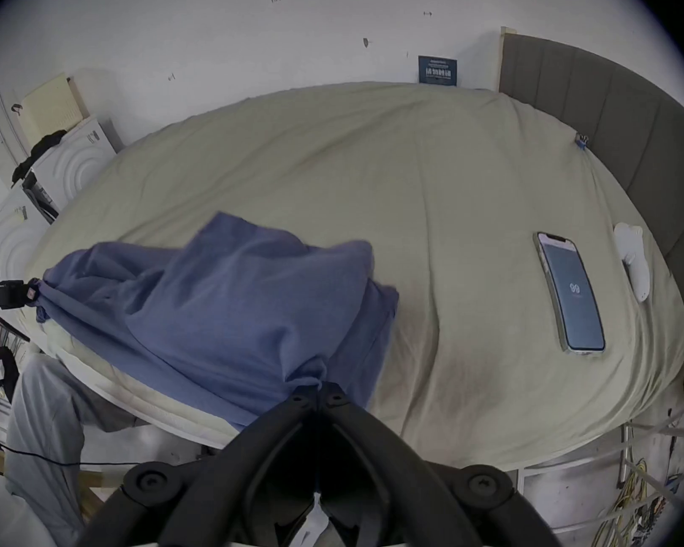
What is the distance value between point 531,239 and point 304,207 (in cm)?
27.4

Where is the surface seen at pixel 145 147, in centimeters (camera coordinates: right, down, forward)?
(-84.2, -57.3, 71.2)

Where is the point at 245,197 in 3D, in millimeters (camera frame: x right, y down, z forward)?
(-134, -108, 307)

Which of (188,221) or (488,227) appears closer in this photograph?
(488,227)

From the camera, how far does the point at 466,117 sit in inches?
16.66

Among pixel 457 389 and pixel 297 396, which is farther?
pixel 457 389

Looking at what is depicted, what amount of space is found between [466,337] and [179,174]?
1.844ft

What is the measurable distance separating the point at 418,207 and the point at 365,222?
0.067 m

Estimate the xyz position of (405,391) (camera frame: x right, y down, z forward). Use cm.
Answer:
(4.6, 8.3, 15.4)

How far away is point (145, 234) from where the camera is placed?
296mm

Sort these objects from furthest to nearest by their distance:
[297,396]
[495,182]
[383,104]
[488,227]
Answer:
[383,104] > [495,182] > [488,227] > [297,396]

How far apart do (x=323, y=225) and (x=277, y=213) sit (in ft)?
0.212

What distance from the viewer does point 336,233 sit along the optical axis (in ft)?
0.814

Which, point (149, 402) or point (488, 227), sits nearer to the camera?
point (149, 402)

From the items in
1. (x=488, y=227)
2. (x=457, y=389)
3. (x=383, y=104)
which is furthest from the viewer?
(x=383, y=104)

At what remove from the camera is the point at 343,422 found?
0.073 m

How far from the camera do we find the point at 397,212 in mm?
259

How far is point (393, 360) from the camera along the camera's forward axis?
0.167m

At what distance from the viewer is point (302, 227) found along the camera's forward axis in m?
0.259

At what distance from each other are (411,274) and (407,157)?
0.706 ft

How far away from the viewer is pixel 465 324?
17.8cm

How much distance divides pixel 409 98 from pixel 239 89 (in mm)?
862

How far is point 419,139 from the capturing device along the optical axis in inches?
14.25
